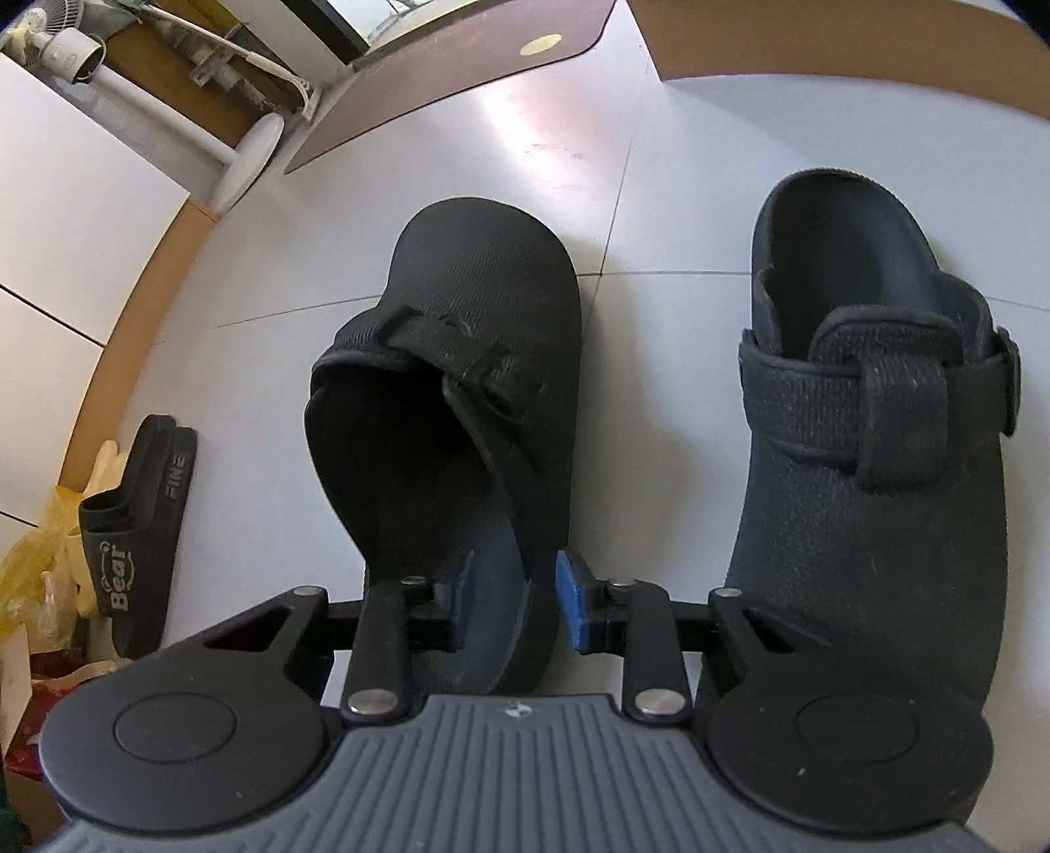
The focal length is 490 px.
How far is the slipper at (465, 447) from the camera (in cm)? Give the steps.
Actual size ~ 11.9 cm
Edges: (307, 436), (571, 455)
Size in pixels = sqrt((571 - 307)**2 + (455 - 436)**2) = 265 px
Depth = focal length * actual size / size in pixels = 490 * 11.9 / 265 = 22.0 cm
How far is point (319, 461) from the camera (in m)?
0.21
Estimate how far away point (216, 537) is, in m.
0.38
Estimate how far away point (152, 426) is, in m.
0.49
